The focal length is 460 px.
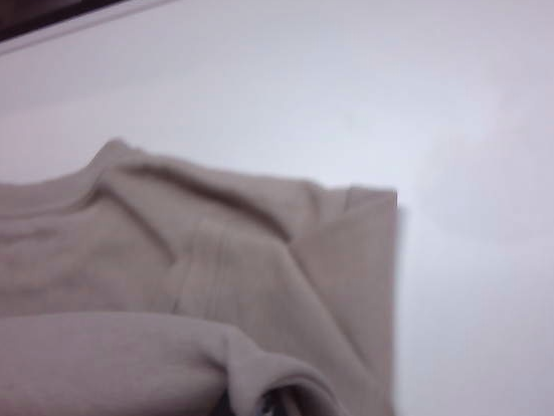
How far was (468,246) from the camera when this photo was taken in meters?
0.219

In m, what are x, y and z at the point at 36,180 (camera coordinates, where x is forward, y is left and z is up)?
(0.378, 0.193, 0.022)

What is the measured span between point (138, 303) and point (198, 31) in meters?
0.209

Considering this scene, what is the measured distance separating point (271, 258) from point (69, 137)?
0.227m

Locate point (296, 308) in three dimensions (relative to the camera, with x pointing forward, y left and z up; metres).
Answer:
(0.229, -0.010, -0.051)

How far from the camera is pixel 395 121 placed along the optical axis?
256mm

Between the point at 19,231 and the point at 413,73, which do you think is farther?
the point at 19,231

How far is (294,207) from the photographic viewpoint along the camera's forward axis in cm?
25.9

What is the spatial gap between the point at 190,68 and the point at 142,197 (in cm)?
10.9

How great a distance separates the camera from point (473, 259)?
21.6 centimetres

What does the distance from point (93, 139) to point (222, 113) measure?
0.118 m

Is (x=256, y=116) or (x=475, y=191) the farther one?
(x=256, y=116)

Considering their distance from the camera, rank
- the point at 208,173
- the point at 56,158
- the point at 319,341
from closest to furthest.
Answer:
the point at 319,341, the point at 208,173, the point at 56,158

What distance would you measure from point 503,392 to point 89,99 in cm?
35.7

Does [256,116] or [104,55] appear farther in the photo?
[104,55]

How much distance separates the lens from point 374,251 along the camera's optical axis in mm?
233

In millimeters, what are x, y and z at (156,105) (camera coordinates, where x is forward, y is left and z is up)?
(346, 90, 77)

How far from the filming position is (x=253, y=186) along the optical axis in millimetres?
274

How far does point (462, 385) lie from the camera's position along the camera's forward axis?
0.201 m

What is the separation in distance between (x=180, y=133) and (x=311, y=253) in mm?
141

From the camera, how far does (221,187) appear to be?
279 millimetres

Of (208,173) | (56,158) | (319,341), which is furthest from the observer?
(56,158)

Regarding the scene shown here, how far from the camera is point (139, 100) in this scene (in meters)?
0.356
